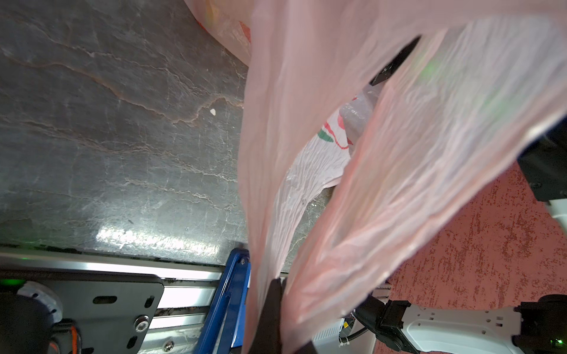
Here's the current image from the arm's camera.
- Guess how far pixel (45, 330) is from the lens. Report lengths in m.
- It's 0.078 metres away.
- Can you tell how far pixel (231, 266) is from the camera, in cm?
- Close to 24.8 centimetres.
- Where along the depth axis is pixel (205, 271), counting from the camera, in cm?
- Its depth is about 23.5 centimetres.
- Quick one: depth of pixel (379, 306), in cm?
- Close to 48.3 centimetres.
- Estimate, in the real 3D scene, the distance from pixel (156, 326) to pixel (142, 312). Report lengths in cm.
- About 2.7 centimetres.
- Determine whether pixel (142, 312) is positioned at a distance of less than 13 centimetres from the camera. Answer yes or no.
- no
